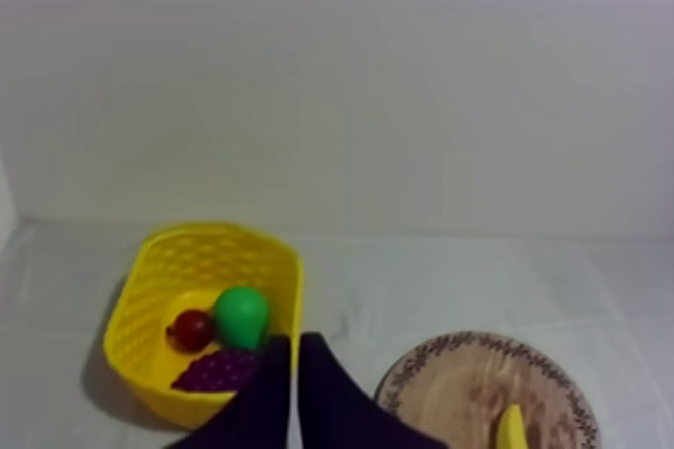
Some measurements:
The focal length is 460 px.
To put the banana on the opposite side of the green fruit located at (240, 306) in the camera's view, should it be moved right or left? left
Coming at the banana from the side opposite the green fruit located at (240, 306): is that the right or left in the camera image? right
